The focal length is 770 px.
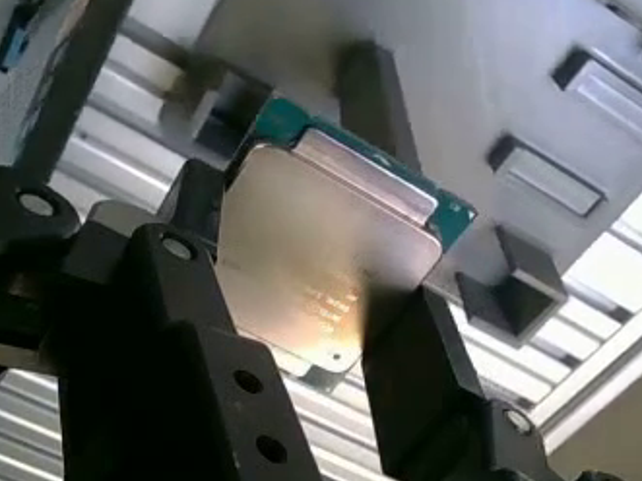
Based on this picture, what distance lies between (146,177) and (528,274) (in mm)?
191

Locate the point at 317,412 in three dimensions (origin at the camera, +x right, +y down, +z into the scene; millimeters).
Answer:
(-3, 106, 468)

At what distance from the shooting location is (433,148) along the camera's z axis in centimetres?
36.8

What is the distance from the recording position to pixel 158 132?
0.368 m

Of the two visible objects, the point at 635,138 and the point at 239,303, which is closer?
the point at 239,303

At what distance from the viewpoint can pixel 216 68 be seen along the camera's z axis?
0.347 metres

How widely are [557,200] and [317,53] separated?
13.4 centimetres

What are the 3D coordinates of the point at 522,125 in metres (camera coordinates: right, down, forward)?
(0.093, -0.053, 0.363)

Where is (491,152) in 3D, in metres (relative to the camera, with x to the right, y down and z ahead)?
(0.080, -0.041, 0.370)

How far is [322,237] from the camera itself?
13.8 cm

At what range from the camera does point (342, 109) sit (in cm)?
32.4

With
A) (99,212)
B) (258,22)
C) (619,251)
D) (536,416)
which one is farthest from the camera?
(536,416)

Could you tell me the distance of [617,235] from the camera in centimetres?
40.5

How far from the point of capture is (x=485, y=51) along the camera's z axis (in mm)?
345

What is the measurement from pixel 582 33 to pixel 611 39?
0.013 meters

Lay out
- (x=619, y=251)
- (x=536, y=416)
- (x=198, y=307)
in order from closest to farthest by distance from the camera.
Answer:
(x=198, y=307) → (x=619, y=251) → (x=536, y=416)

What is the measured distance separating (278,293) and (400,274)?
0.075ft

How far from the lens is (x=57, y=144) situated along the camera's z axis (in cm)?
35.4

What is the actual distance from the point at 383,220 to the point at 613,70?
0.828 feet

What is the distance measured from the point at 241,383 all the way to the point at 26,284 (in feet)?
0.114

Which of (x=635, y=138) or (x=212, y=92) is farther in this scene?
(x=635, y=138)

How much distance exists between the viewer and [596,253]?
1.344 feet

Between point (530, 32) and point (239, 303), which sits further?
point (530, 32)
